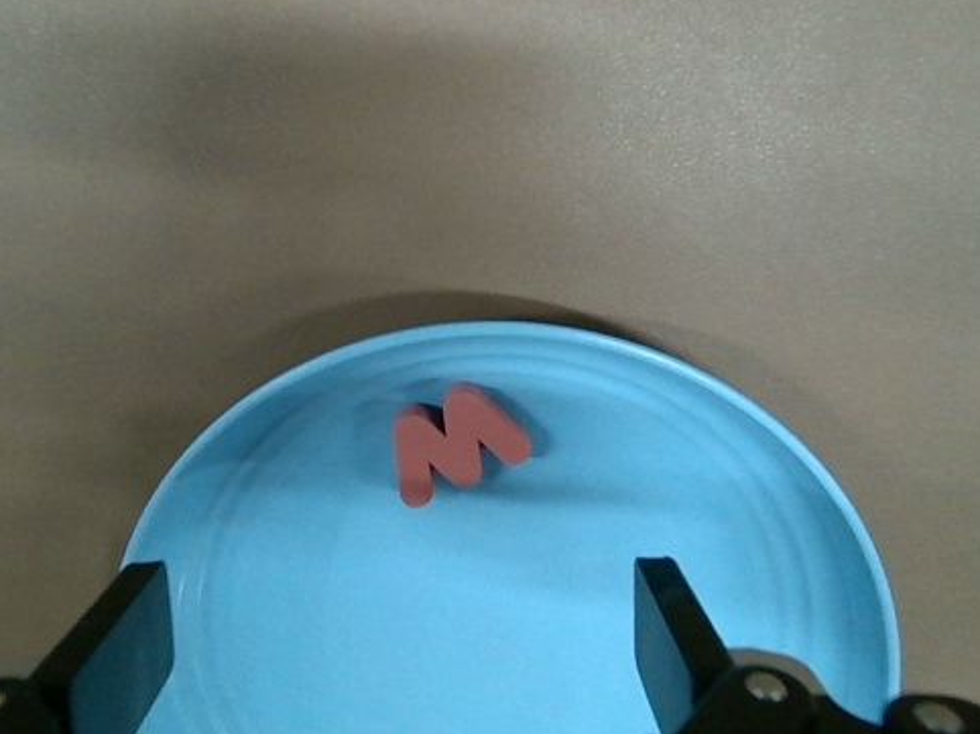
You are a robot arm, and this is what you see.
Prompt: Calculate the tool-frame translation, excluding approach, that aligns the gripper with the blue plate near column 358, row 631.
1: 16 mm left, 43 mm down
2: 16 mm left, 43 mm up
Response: 1

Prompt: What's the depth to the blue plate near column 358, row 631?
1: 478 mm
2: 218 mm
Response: 2

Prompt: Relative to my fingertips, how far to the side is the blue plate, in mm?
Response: 16 mm left

